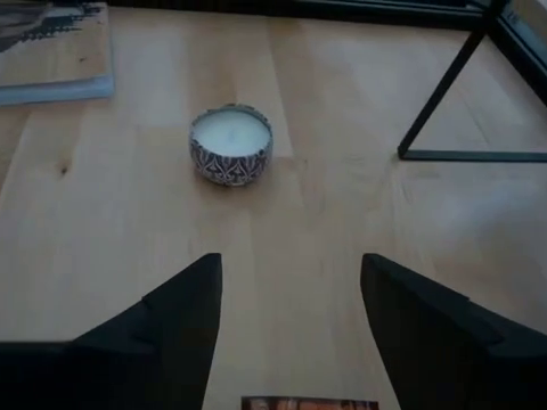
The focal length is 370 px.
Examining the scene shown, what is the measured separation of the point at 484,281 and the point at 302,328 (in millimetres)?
141

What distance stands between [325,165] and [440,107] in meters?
0.166

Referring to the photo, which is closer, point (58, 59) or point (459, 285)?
point (459, 285)

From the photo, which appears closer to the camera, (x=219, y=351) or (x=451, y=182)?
(x=219, y=351)

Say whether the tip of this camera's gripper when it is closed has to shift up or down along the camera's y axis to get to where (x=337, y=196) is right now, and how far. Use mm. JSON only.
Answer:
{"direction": "up", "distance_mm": 26}

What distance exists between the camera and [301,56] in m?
0.407

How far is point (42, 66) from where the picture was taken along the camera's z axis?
0.322 meters

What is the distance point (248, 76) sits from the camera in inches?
14.56

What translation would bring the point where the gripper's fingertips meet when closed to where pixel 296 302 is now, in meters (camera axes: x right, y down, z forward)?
(0.009, 0.043, 0.126)

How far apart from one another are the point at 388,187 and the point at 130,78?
0.254 m

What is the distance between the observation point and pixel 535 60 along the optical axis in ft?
1.461

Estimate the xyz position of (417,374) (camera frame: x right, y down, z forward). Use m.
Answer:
(0.030, 0.035, 0.077)

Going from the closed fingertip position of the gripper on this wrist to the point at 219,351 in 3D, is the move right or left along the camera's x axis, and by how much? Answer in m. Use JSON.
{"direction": "left", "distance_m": 0.037}

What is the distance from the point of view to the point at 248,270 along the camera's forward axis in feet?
0.798

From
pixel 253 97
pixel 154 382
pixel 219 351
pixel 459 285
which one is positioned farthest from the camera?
pixel 253 97

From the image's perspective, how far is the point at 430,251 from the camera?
10.88 inches

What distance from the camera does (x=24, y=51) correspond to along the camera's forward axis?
1.086 ft

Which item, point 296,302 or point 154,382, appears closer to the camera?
point 154,382

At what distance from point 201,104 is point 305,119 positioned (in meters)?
0.097

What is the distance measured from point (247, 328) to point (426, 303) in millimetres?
163

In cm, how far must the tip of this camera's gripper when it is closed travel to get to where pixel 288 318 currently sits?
13.0

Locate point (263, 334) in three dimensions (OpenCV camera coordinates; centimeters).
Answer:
(-0.6, 7.7, 22.0)

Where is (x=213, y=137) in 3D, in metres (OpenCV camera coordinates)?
(-0.043, -0.049, 0.265)

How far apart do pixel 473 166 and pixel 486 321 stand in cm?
31.6

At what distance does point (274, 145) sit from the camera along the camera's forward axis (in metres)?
0.317

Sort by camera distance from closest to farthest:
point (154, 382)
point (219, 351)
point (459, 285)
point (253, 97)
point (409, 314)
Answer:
point (154, 382) → point (409, 314) → point (219, 351) → point (459, 285) → point (253, 97)

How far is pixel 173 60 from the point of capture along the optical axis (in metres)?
0.368
